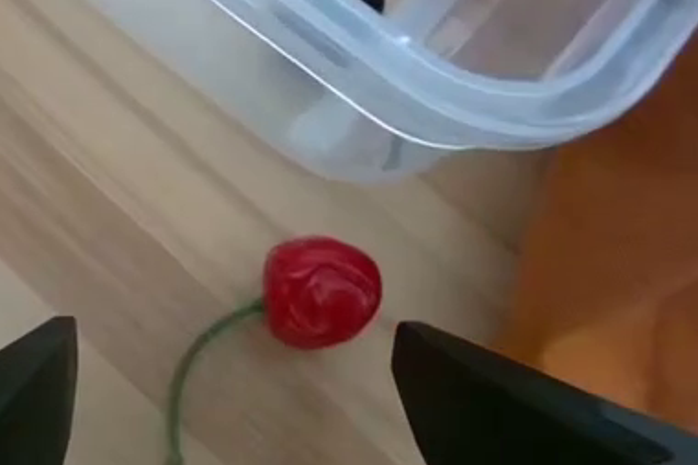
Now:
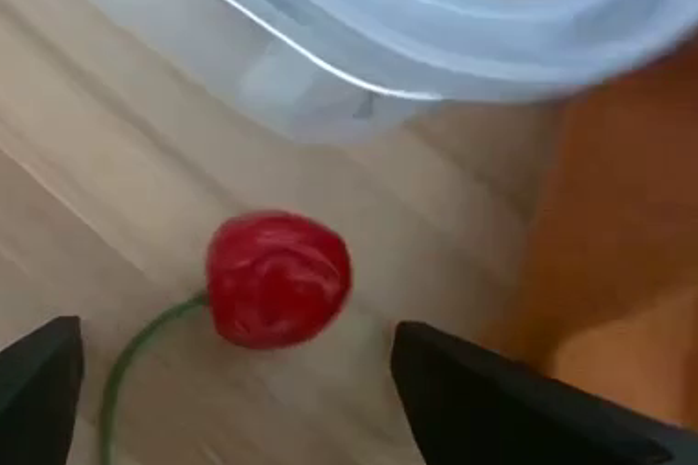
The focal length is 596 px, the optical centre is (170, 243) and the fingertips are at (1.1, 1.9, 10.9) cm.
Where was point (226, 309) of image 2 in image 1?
[281, 313]
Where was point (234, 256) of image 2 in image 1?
[289, 268]
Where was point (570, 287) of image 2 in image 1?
[555, 300]
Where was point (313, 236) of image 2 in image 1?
[351, 255]
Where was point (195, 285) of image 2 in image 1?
[247, 294]
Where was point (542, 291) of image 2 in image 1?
[533, 302]
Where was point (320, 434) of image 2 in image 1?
[350, 422]
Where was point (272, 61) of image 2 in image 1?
[316, 111]
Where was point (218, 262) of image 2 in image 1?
[276, 273]
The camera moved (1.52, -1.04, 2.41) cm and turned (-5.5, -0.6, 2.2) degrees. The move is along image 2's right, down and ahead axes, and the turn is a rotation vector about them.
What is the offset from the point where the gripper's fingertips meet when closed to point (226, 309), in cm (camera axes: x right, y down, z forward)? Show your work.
In image 1: (281, 313)
Lens distortion: small
Corrected for the turn = (281, 313) rotated by (5.5, 0.6, -2.2) degrees = (288, 251)
Disparity in x = 288 - 226 = 62 px
Pixels from centre = 288 - 170 = 118 px
Depth = (focal length × move right - pixels from centre × move ahead) / disparity = (596 × 1.52 - 118 × 2.41) / 62 = (905.92 - 284.38) / 62 = 621.54 / 62 = 10.0 cm
Right of the camera = (x - centre x) × depth / focal length = (226 - 170) × 10.0 / 596 = 0.9 cm
Down from the camera = (y - centre y) × depth / focal length = (309 - 243) × 10.0 / 596 = 1.1 cm
Offset = (right, down, depth) - fingertips = (0.9, 1.1, 10.0) - (1.1, 1.9, 10.9) = (-0.2, -0.8, -0.9) cm
Would the fingertips close on that exact spot? maybe
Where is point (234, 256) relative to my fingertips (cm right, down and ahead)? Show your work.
In image 1: (289, 268)
Lens distortion: small
Corrected for the turn = (289, 268) rotated by (5.5, 0.6, -2.2) degrees = (295, 206)
Disparity in x = 295 - 234 = 61 px
Pixels from centre = 295 - 170 = 125 px
Depth = (focal length × move right - pixels from centre × move ahead) / disparity = (596 × 1.52 - 125 × 2.41) / 61 = (905.92 - 301.25) / 61 = 604.67 / 61 = 9.9 cm
Right of the camera = (x - centre x) × depth / focal length = (234 - 170) × 9.9 / 596 = 1.1 cm
Down from the camera = (y - centre y) × depth / focal length = (256 - 243) × 9.9 / 596 = 0.2 cm
Offset = (right, down, depth) - fingertips = (1.1, 0.2, 9.9) - (1.1, 1.9, 10.9) = (0.0, -1.7, -1.0) cm
Would the fingertips close on that exact spot? no
